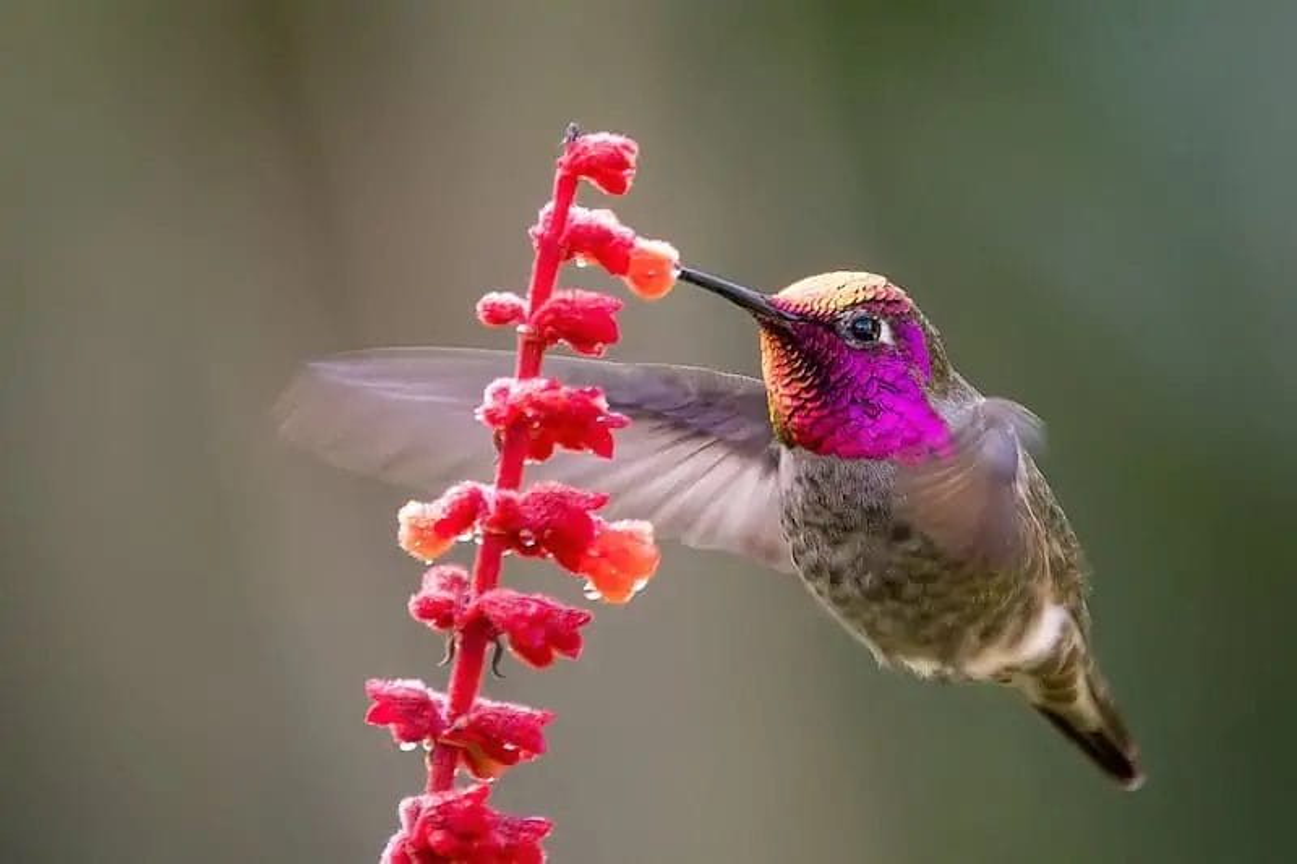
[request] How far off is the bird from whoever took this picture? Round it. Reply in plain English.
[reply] 0.30 meters, roughly.
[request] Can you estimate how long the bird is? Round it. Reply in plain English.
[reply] around 0.11 meters
